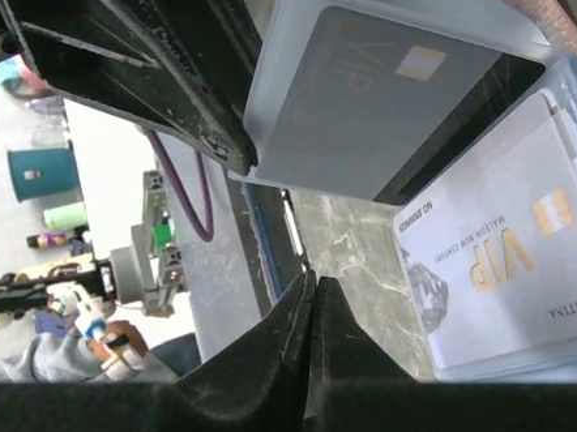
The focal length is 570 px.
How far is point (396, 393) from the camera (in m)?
0.033
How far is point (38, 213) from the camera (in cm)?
265.7
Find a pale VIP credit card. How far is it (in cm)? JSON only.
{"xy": [513, 278], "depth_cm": 14.7}
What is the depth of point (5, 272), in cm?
256.8
